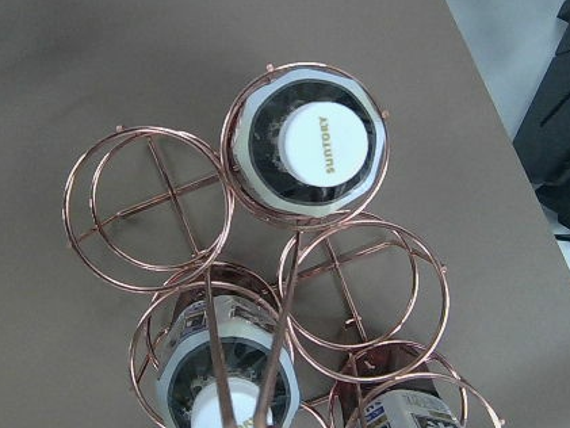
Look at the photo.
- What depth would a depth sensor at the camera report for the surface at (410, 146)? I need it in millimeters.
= 442
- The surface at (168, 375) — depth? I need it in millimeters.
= 302
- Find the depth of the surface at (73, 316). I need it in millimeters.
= 436
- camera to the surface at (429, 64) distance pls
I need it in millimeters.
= 438
